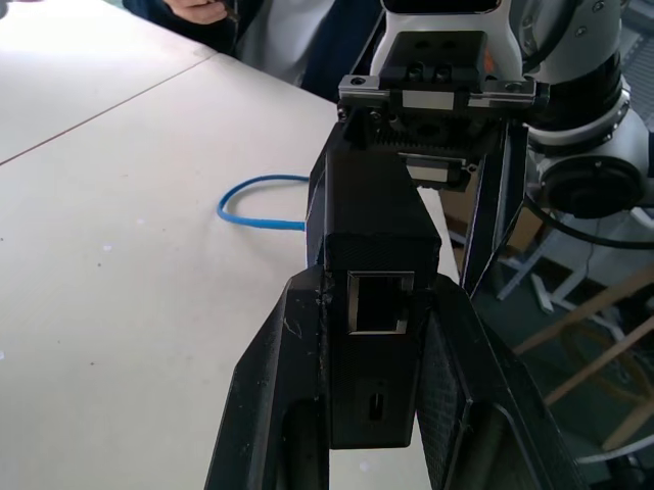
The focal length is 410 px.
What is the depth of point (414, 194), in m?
0.092
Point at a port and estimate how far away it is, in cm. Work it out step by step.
Position in the image: (378, 295)
Endpoints: (348, 303), (408, 303)
Size in the image = 408 − 348 = 60 px
Real size ≈ 1.1 cm
Distance = focal length × real size / size in the image = 410 × 1.1 / 60 = 7.5 cm
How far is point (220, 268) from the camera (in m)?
0.294
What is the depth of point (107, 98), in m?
0.427
